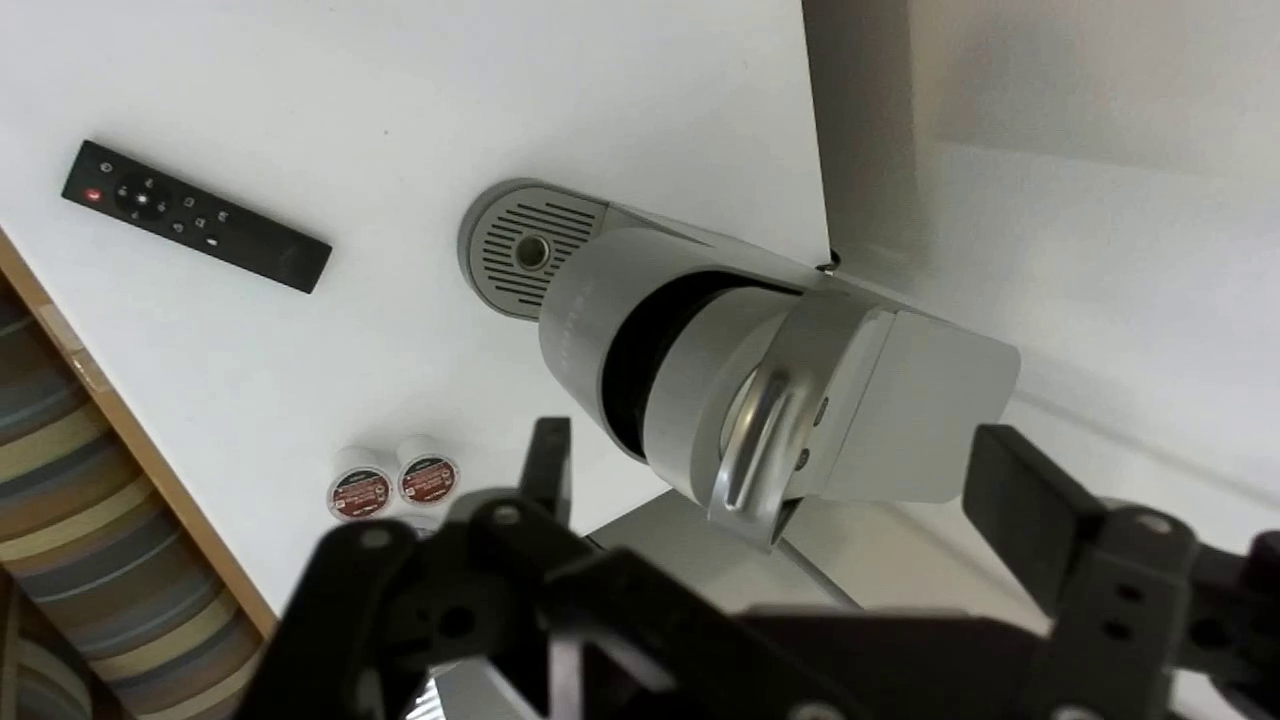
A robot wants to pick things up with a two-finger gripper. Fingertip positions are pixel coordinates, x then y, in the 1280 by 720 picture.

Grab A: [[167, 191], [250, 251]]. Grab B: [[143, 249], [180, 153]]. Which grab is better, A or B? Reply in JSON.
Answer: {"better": "B", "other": "too_narrow"}

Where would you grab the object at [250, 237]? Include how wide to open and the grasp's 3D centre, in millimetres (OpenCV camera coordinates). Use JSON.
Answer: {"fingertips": [[191, 261], [229, 182]], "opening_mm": 59, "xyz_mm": [-287, -95, 490]}

